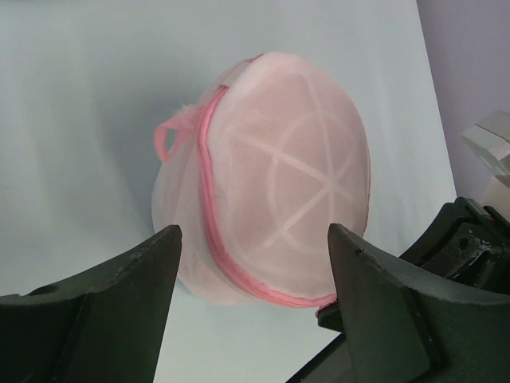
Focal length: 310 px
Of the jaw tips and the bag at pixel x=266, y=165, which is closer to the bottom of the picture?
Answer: the jaw tips
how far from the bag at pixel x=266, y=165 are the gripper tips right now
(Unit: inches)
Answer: 1.5 inches
